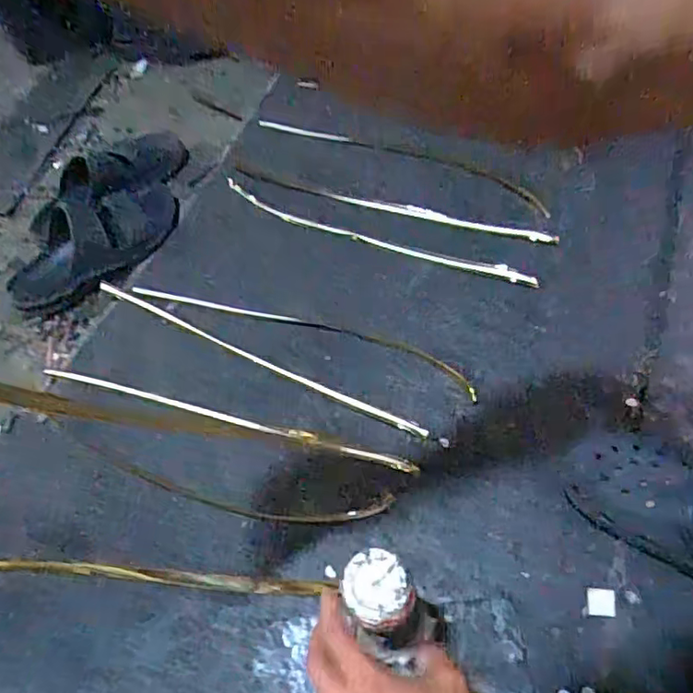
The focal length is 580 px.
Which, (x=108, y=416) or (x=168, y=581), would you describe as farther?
(x=108, y=416)

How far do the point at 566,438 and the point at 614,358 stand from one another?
0.364 feet

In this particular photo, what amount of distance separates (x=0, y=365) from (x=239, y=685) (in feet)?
1.762

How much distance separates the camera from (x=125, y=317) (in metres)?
0.781

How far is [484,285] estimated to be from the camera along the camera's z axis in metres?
0.739

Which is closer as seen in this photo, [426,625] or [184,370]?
[426,625]

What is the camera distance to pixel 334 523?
0.589 meters

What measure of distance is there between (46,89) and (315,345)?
0.670m

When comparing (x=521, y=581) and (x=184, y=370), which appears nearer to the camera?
(x=521, y=581)

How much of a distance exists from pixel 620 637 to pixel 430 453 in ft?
0.796

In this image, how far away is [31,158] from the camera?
0.970 metres

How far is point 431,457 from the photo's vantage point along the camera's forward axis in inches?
24.39

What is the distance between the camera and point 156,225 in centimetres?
81.3

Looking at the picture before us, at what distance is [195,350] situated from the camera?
72.8cm

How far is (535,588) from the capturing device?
1.741 ft

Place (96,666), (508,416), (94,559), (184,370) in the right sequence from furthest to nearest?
1. (184,370)
2. (508,416)
3. (94,559)
4. (96,666)

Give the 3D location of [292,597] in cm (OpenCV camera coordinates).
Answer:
(-5.1, 24.1, 55.3)

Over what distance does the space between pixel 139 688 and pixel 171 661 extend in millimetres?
33

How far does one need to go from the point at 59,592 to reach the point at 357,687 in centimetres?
35.2

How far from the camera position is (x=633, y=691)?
471 millimetres

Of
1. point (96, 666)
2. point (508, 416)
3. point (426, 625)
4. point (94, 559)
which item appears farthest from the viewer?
point (508, 416)

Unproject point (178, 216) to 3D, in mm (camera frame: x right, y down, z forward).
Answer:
(-228, -177, 809)

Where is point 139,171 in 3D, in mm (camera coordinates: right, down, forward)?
(-298, -252, 864)
